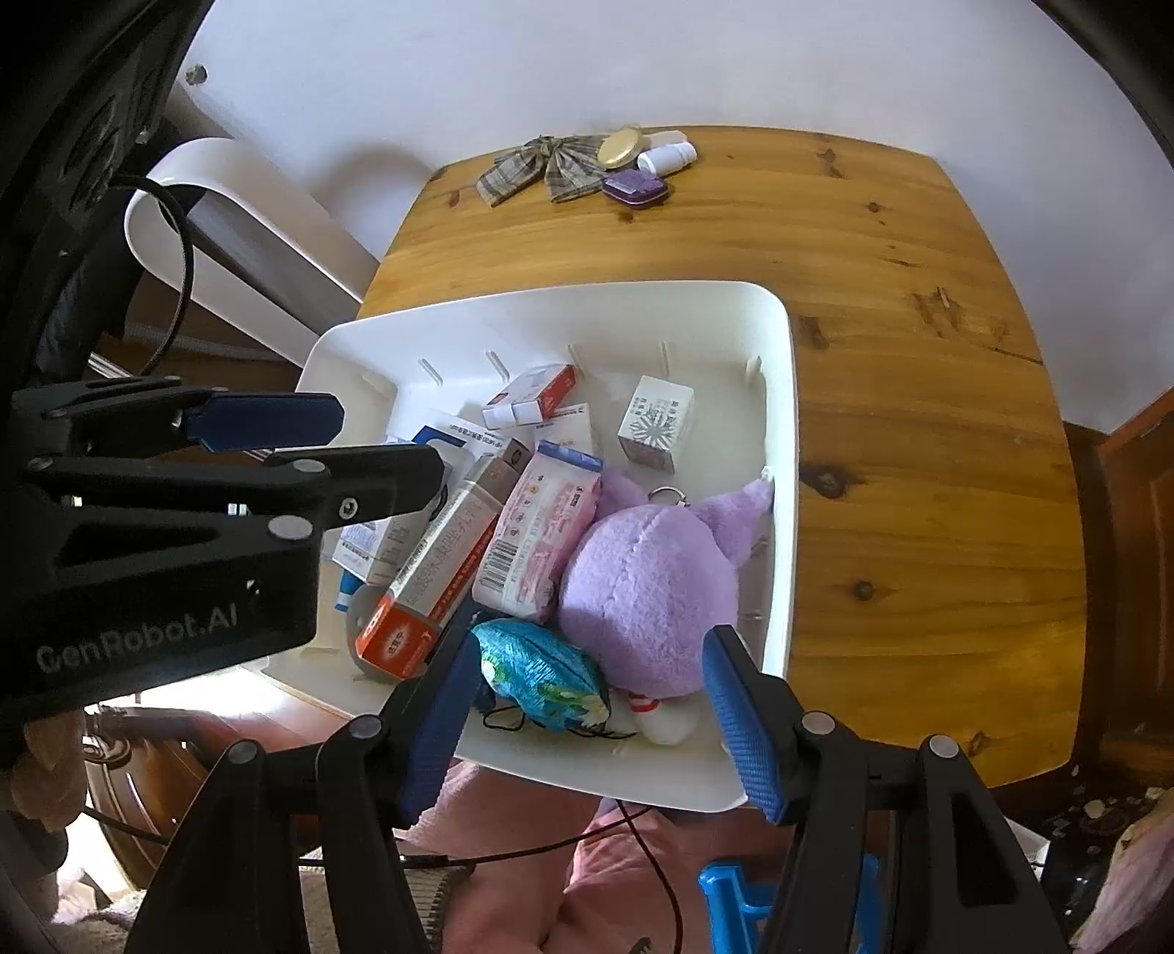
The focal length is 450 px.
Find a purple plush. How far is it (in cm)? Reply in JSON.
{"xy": [650, 577], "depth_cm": 19.3}
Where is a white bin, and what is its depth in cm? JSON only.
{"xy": [719, 339], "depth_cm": 25.1}
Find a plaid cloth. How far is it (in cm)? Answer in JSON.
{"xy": [569, 164], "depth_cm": 37.2}
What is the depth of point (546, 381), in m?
0.275
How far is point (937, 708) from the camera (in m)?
0.198
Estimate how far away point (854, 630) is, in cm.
22.4
